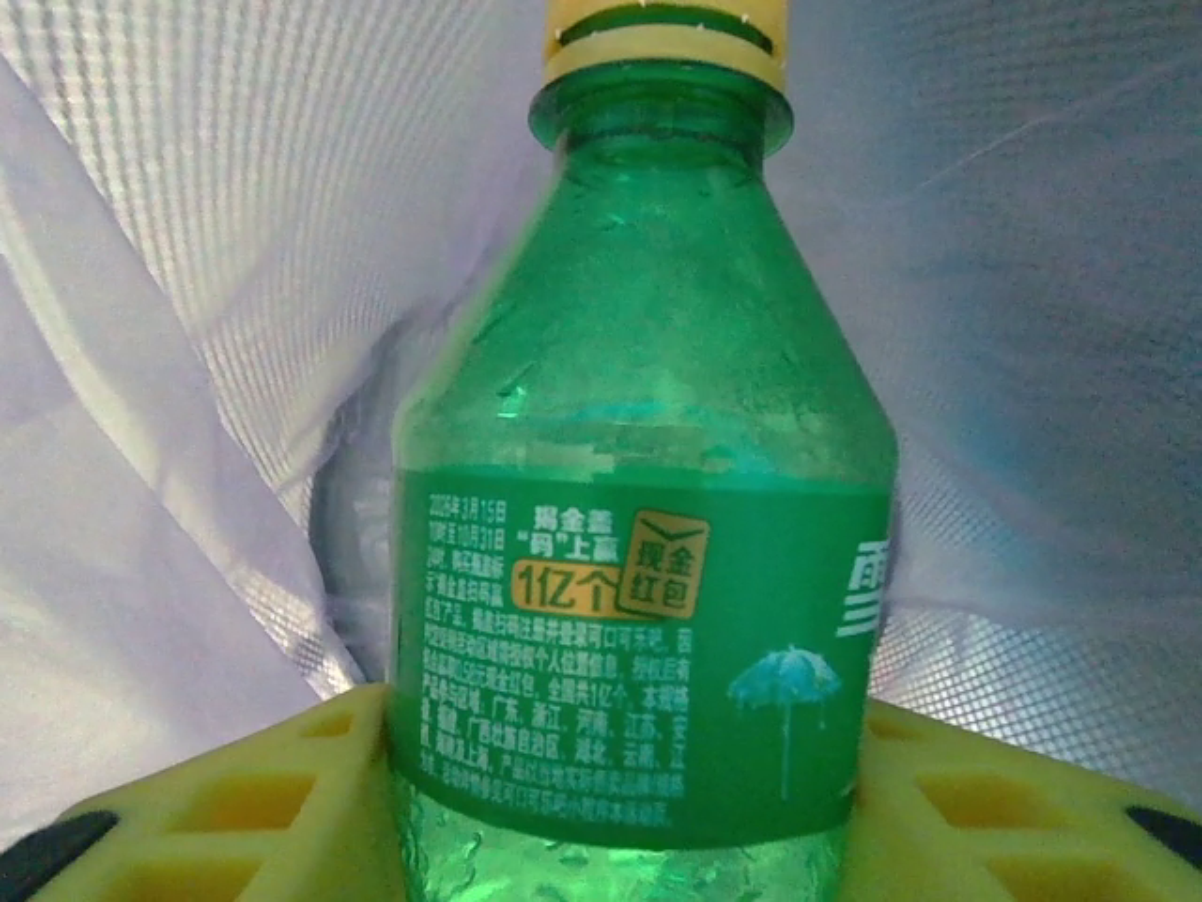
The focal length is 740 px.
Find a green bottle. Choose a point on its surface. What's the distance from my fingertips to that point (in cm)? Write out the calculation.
Where the fingertips would meet: pixel (614, 731), depth ≈ 9.3 cm
Green bottle: pixel (648, 450), depth ≈ 6.0 cm
Ahead = object depth − fingertip depth = 6.0 − 9.3 = -3.3 cm
Right of the fingertips ≈ 0.2 cm
Down from the fingertips ≈ -3.5 cm
Total distance = √(ahead² + right² + down²) = √((-3.3)² + 0.2² + (-3.5)²) = 4.8 cm
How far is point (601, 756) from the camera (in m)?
0.061
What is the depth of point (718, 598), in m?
0.061
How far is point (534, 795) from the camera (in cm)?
6.3
